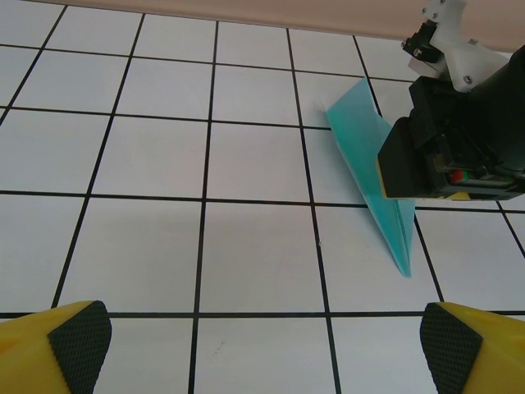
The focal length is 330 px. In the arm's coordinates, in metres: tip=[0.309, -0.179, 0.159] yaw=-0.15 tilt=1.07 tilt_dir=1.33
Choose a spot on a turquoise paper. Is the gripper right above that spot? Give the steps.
Turquoise paper: at (359, 129)
Spot straight below the gripper: (229, 376)
Gap right in the picture ≈ 0.121 m
Gap up in the picture ≈ 0.226 m
Picture right, in the arm's axes = (cos(yaw), sin(yaw)) = (cos(-0.15), sin(-0.15)) = (0.989, -0.149)
Picture up, in the arm's axes = (-sin(yaw), cos(yaw)) = (0.149, 0.989)
Move = gap right × picture right + gap up × picture up = 0.121 × (0.989, -0.149) + 0.226 × (0.149, 0.989) = (0.153, 0.205) m
New position = tip + move = (0.309, -0.179) + (0.153, 0.205) = (0.462, 0.026) m
Length of the move = √(0.153² + 0.205²) = 0.256 m
Lined up (within 0.02 m)? 0.256 ≥ 0.02, so no
